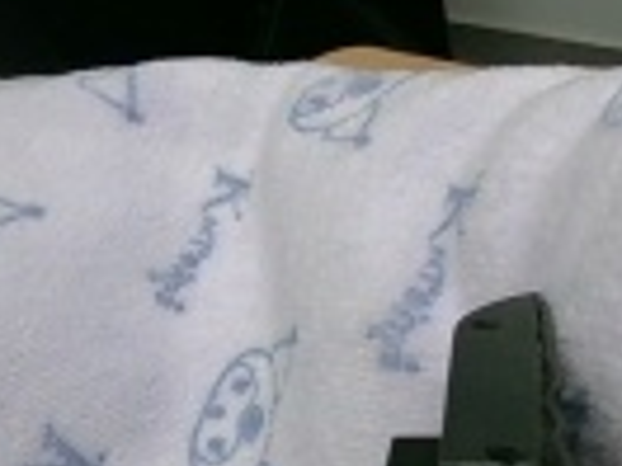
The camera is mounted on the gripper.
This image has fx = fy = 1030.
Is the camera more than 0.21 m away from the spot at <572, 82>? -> no
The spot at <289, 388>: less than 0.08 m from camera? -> no
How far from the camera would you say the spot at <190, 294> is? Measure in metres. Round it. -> 0.15
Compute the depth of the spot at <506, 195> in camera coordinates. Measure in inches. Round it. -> 5
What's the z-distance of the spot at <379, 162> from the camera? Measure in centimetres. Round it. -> 15
